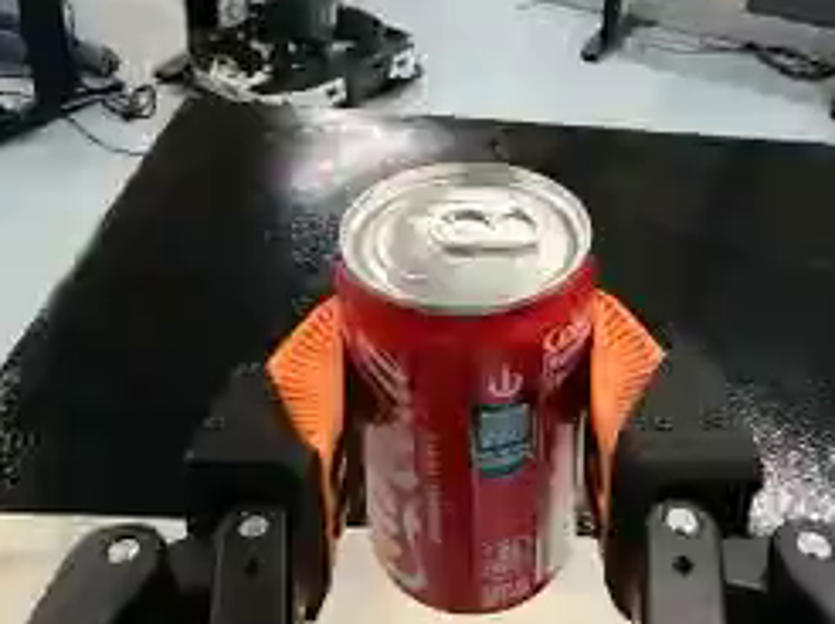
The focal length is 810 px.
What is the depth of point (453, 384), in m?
0.166
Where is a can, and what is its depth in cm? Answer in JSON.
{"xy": [463, 259], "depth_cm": 16.9}
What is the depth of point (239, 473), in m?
0.132
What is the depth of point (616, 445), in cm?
14.1
